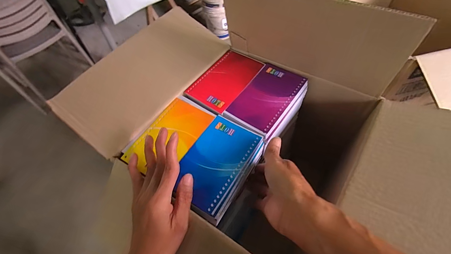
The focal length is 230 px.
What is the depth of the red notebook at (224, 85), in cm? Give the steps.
Opposite edges: (248, 57), (201, 105)
Real size ≈ 12.0 cm
Size in pixels = √((248 − 201)² + (105 − 57)²) = 67 px
Depth = focal length × real size / size in pixels = 230 × 12.0 / 67 = 41.2 cm
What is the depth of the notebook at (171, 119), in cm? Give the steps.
Opposite edges: (139, 170), (202, 107)
Real size ≈ 13.7 cm
Size in pixels = √((202 − 139)² + (170 − 107)²) = 89 px
Depth = focal length × real size / size in pixels = 230 × 13.7 / 89 = 35.4 cm
